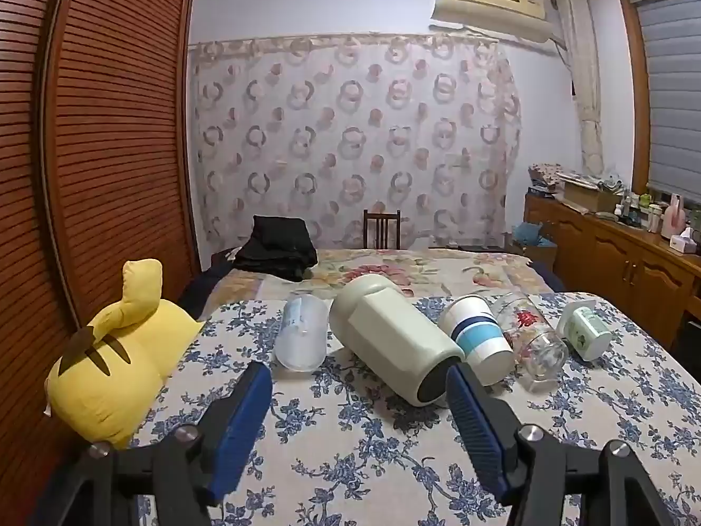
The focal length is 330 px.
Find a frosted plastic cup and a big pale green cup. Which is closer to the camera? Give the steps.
Frosted plastic cup: at (300, 331), depth ≈ 32.5 cm
Big pale green cup: at (394, 343), depth ≈ 28.2 cm
Compare the depths: 28.2 < 32.5
Answer: big pale green cup
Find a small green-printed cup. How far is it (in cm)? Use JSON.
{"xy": [587, 330], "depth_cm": 32.2}
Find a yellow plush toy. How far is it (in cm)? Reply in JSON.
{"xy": [120, 351], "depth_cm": 48.5}
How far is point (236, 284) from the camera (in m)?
1.081
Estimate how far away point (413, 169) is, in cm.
203.5
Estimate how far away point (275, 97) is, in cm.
179.8
